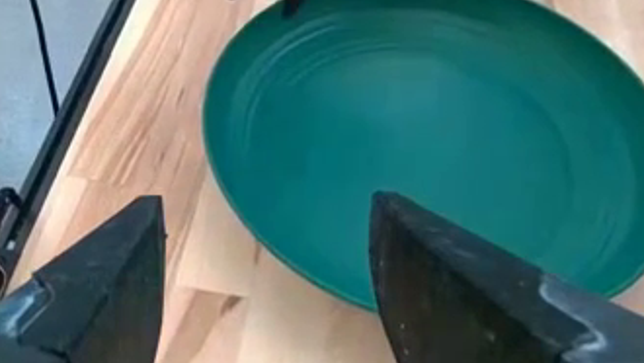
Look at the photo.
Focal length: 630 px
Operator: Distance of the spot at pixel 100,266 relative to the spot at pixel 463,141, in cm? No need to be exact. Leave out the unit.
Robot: 34
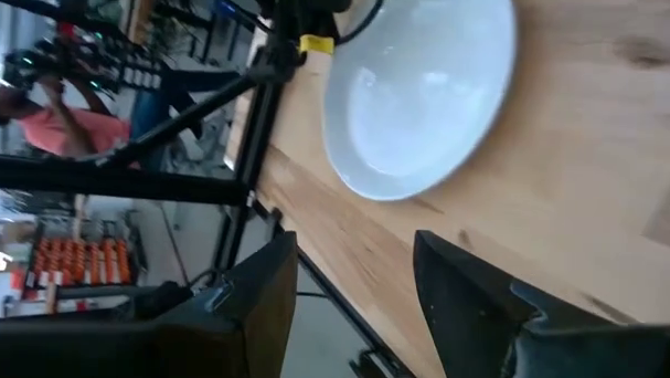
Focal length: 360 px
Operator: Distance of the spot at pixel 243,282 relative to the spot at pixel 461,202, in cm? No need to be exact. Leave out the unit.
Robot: 26
